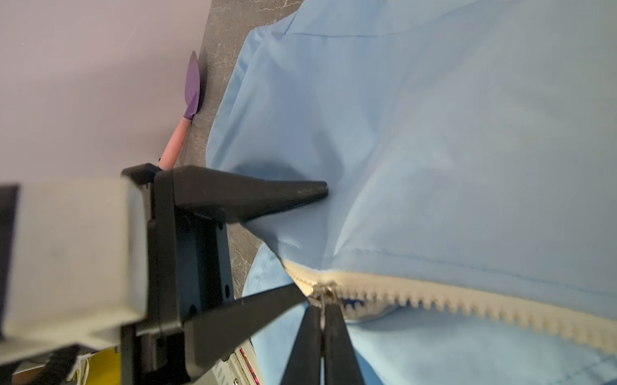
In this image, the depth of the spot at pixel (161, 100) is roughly 55 cm.
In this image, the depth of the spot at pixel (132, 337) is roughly 13 cm.
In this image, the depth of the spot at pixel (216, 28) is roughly 45 cm.
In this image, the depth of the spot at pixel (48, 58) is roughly 43 cm.
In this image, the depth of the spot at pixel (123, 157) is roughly 57 cm.
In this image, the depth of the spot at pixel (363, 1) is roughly 19 cm.
